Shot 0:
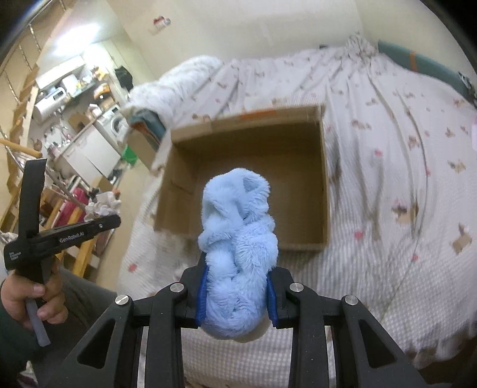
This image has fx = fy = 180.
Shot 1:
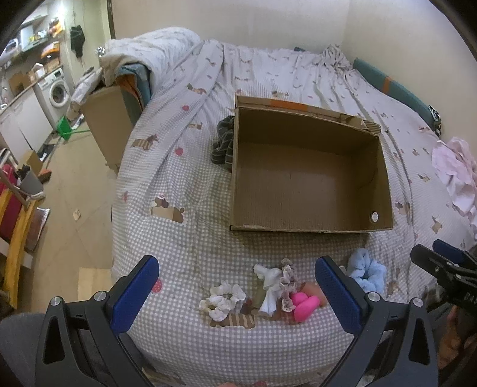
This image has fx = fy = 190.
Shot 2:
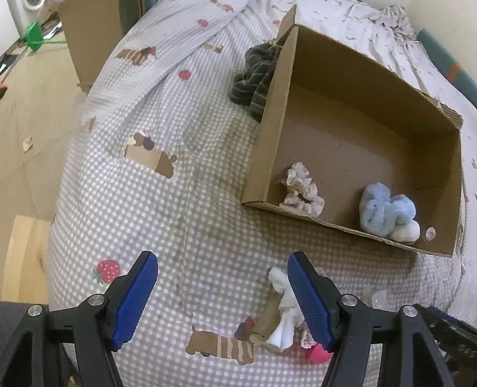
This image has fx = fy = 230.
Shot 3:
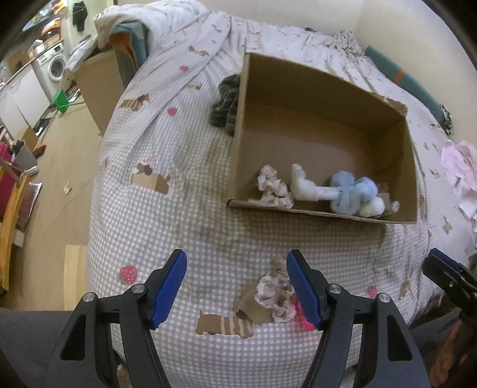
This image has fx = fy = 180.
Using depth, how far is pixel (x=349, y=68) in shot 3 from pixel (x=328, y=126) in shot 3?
Best guess: 30.2 inches.

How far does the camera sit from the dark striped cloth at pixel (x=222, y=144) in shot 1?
Depth: 14.8 inches.

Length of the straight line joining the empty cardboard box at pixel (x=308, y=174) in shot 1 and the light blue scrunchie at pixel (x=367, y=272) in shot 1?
It comes to 8.7 inches.

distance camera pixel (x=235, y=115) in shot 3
Depth: 11.0 inches.

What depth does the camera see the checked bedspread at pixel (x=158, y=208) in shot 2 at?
Looks like 8.7 inches.

